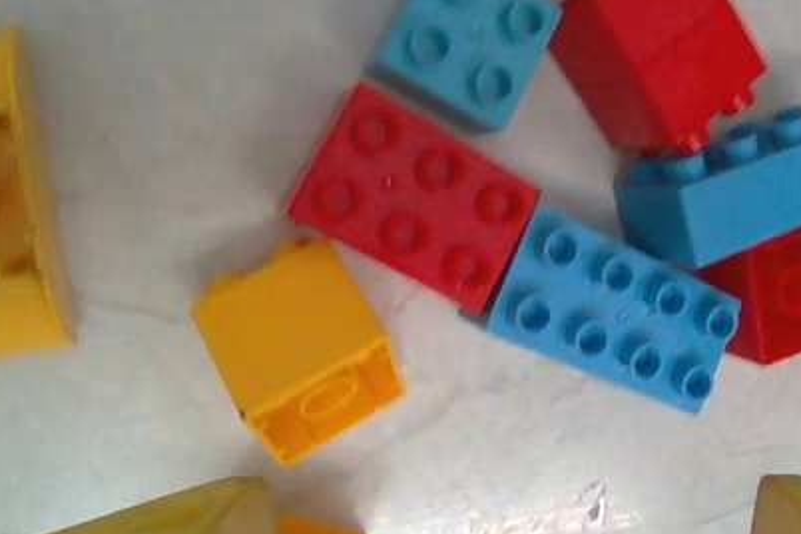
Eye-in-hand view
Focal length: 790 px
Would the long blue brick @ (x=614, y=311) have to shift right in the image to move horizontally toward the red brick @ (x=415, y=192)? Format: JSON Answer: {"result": "no"}
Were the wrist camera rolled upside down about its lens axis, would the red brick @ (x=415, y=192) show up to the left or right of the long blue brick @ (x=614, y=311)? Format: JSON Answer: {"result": "right"}
